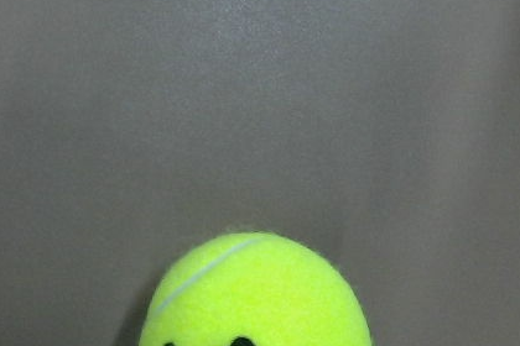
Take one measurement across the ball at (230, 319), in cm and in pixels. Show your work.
Actual size ≈ 6.2 cm
Endpoints: (146, 319), (364, 319)
Apparent size = 364 − 146 = 218 px
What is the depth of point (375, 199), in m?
0.219
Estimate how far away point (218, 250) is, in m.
0.168
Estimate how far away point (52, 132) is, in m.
0.203
